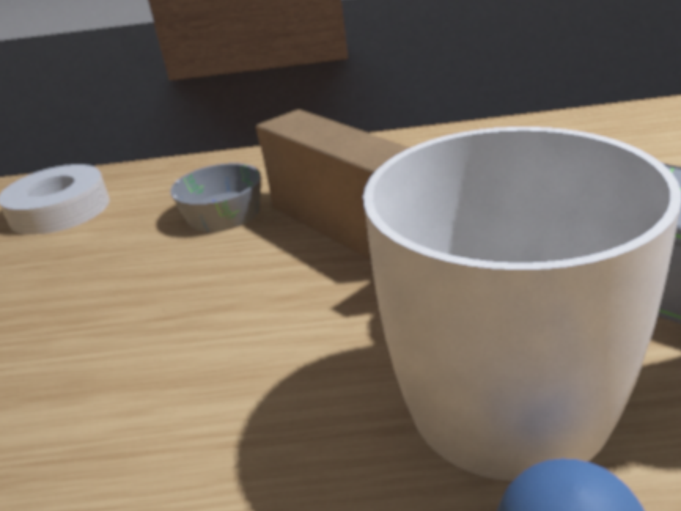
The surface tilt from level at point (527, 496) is 37 deg.
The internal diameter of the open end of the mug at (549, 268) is 3.6 inches.
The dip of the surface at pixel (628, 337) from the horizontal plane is 87 deg.
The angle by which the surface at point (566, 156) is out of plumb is 0 deg.
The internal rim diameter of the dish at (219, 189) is 2.1 inches.
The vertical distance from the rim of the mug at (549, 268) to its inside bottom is 3.4 inches.
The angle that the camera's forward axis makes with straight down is 58 deg.
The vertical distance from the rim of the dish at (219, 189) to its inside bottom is 0.7 inches.
